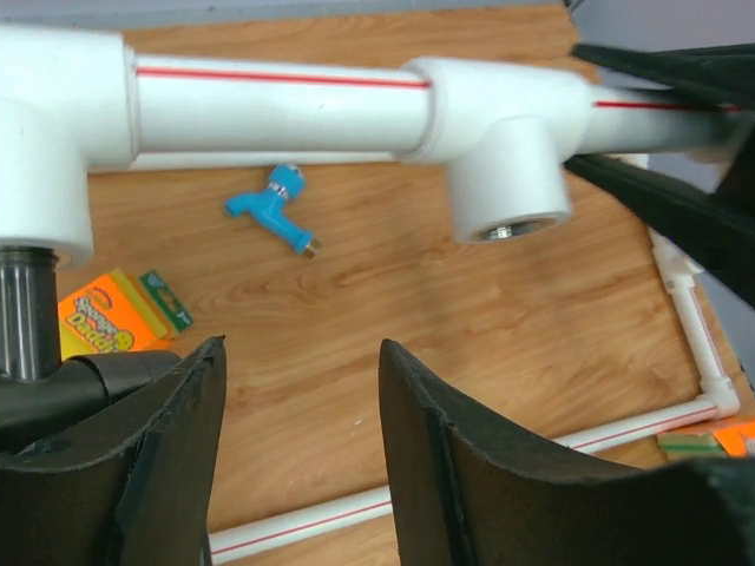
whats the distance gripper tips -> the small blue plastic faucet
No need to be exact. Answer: 41 centimetres.
